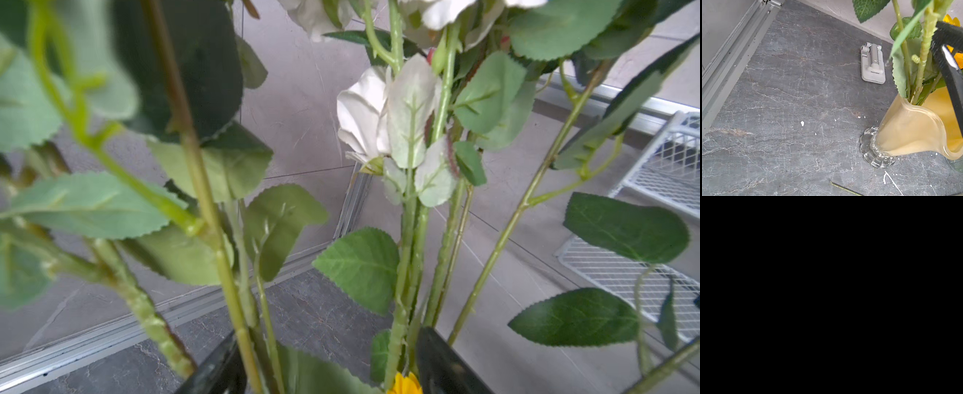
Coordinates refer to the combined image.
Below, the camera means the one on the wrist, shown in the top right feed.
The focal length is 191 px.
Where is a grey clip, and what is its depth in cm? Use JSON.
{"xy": [872, 63], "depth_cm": 50.0}
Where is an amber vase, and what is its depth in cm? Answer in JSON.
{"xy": [912, 128], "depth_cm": 24.7}
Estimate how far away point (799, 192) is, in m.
0.343
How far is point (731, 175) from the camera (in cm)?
32.0
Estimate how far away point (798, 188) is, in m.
0.344
